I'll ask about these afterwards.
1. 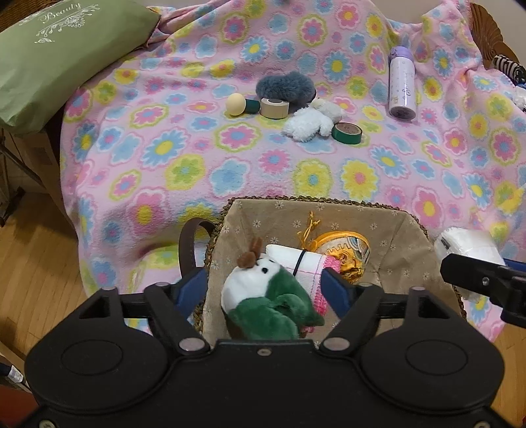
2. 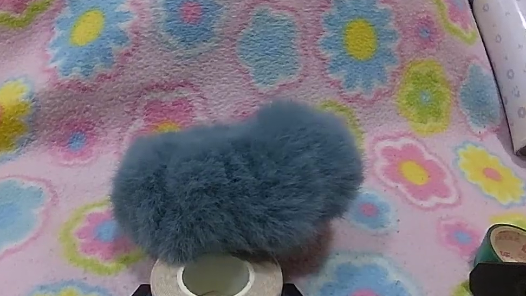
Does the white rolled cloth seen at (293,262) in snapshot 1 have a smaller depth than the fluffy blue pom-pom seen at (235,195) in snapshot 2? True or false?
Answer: False
